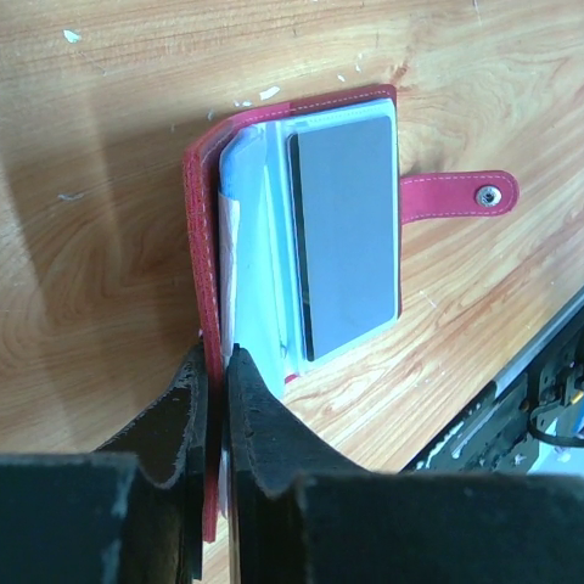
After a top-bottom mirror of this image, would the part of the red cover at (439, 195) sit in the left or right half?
right
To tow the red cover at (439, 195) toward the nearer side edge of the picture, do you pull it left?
no
